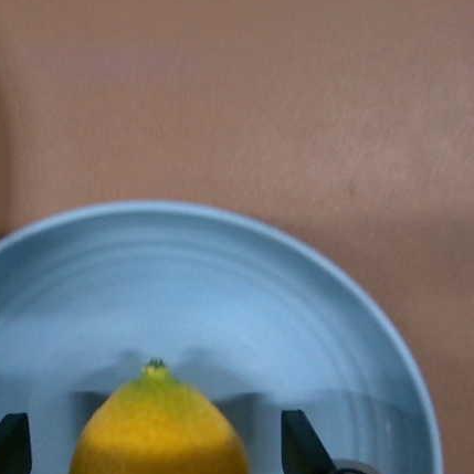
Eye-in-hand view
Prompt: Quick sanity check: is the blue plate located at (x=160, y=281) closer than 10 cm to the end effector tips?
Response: Yes.

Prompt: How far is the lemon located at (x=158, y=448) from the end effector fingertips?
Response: Approximately 4.4 cm.

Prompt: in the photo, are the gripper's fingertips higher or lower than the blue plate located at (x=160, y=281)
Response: Lower.

